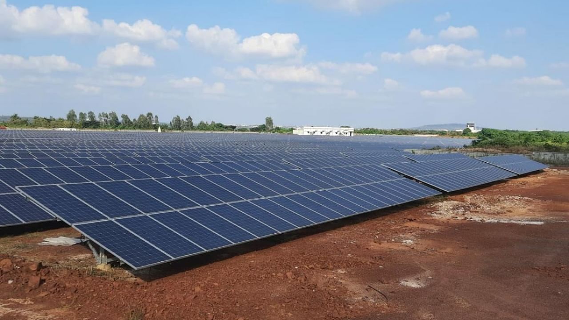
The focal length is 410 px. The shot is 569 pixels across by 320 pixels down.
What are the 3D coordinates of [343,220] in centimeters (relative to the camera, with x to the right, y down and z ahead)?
(294, 300, 2039)

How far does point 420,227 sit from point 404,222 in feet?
3.48

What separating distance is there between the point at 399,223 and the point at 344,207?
366cm

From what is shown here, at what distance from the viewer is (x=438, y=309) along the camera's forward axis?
10617 millimetres

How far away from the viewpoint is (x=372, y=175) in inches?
1036

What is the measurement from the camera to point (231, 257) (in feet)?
45.7

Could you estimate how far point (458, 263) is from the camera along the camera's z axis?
14523 mm

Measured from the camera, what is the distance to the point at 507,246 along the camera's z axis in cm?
1691

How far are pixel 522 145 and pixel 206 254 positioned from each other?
80.0 m

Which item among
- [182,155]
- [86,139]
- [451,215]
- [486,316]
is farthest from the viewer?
[86,139]

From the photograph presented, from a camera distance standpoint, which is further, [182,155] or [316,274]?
[182,155]

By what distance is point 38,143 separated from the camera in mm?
38062

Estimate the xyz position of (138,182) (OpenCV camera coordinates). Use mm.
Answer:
(-5677, 887, 15961)

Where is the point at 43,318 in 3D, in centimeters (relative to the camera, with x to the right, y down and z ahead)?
(-531, 349, 907)

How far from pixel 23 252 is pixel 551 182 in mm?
42911

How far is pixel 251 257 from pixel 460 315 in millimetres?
6692

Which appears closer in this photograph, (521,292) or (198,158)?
(521,292)

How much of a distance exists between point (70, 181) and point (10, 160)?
6745mm

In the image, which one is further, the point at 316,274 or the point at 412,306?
the point at 316,274

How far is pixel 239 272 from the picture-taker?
12.5 meters

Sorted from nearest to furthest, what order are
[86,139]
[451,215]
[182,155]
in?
[451,215]
[182,155]
[86,139]

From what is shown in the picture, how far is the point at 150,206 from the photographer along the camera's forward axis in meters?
13.8

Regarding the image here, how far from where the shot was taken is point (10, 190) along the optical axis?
1662 centimetres
